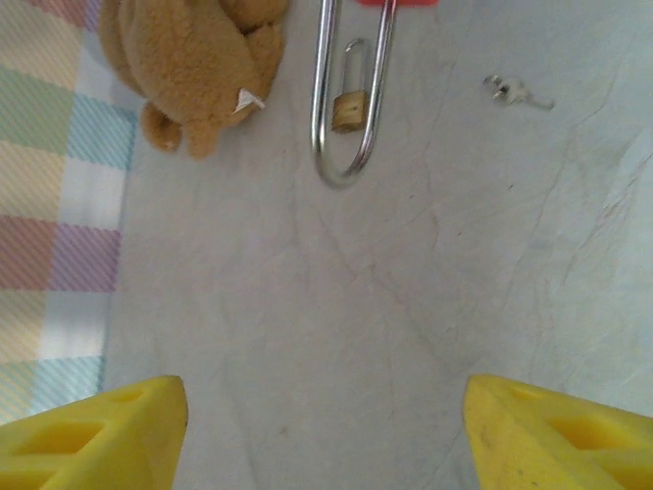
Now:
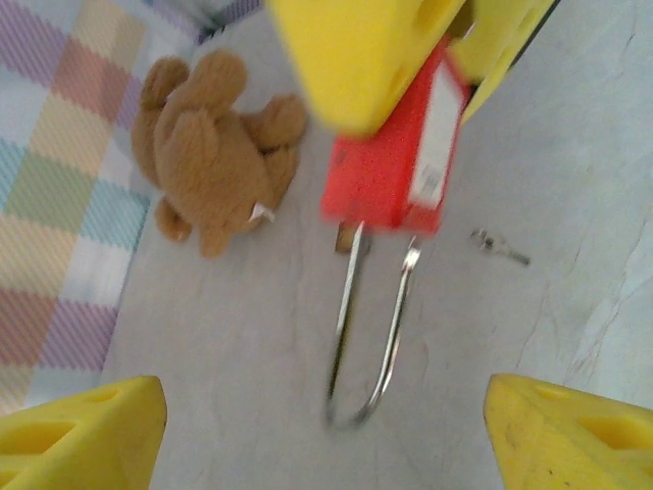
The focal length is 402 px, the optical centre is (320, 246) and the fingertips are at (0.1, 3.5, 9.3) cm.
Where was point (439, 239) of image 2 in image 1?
[446, 96]
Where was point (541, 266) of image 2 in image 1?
[565, 107]
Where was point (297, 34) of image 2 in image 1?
out of view
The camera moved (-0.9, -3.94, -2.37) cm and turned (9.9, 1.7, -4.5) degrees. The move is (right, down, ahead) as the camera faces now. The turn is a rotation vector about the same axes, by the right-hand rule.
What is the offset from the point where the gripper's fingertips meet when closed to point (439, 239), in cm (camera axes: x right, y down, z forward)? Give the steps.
In image 1: (446, 96)
Lens distortion: small
Without the rotation = (446, 96) rotated by (-9.9, -1.7, 4.5) degrees = (436, 181)
Shift in y = 181 − 239 = -58 px
Pixels from centre = 181 − 246 = -65 px
Depth = (focal length × move down − pixels from centre × move ahead) / shift = (402 × (-3.94) − (-65) × (-2.37)) / (-58) = (-1583.88 − 154.05) / (-58) = -1737.93 / (-58) = 30.0 cm
Right of the camera = (x − centre x) × depth / focal length = (439 − 320) × 30.0 / 402 = 8.9 cm
Down from the camera = (y − centre y) × depth / focal length = (239 − 246) × 30.0 / 402 = -0.5 cm
From the fingertips = (right, down, depth) − fingertips = (8.9, -0.5, 30.0) − (0.1, 3.5, 9.3) = (8.8, -4.0, 20.7) cm
Between the fingers? no
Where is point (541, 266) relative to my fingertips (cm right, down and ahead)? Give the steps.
In image 1: (565, 107)
Lens distortion: small
Without the rotation = (565, 107) rotated by (-9.9, -1.7, 4.5) degrees = (547, 200)
Shift in y = 200 − 266 = -66 px
Pixels from centre = 200 − 246 = -46 px
Depth = (focal length × move down − pixels from centre × move ahead) / shift = (402 × (-3.94) − (-46) × (-2.37)) / (-66) = (-1583.88 − 109.02) / (-66) = -1692.9 / (-66) = 25.7 cm
Right of the camera = (x − centre x) × depth / focal length = (541 − 320) × 25.7 / 402 = 14.1 cm
Down from the camera = (y − centre y) × depth / focal length = (266 − 246) × 25.7 / 402 = 1.3 cm
From the fingertips = (right, down, depth) − fingertips = (14.1, 1.3, 25.7) − (0.1, 3.5, 9.3) = (14.0, -2.2, 16.4) cm
Between the fingers? no
